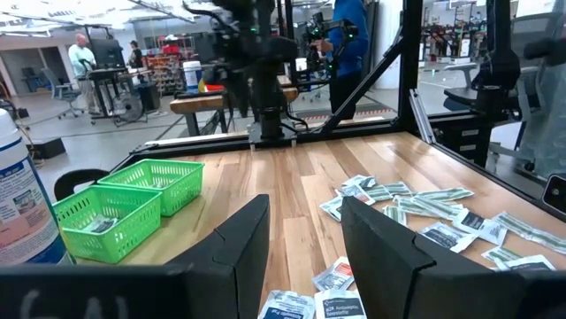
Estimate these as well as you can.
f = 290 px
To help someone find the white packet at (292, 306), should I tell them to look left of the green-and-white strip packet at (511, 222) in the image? yes
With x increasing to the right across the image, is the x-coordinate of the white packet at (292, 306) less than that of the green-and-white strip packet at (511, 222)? yes
